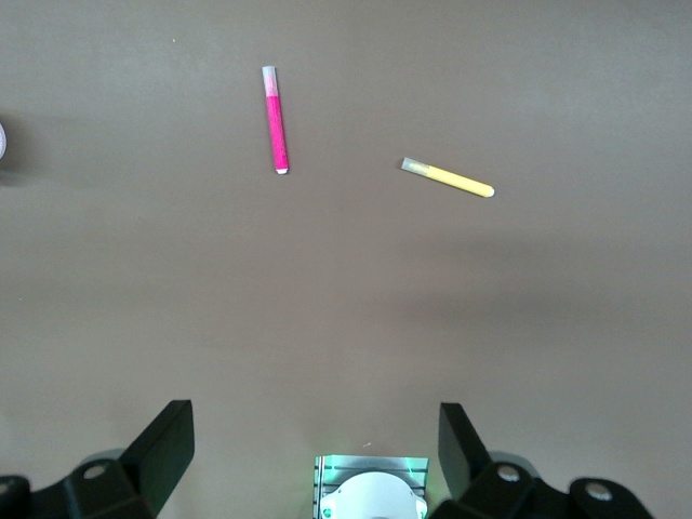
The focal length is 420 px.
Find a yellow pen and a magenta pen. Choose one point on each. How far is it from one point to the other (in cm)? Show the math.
Yellow pen: pixel (448, 178), depth ≈ 56.6 cm
Magenta pen: pixel (276, 119), depth ≈ 53.7 cm
Offset across the image ≈ 23.9 cm
Depth offset = 56.6 - 53.7 = 2.9 cm
Distance = √(offset across the image² + depth offset²) = √(23.9² + 2.9²) = 24.1 cm
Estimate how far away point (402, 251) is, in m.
0.60
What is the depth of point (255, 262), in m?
0.60
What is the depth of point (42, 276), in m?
0.60
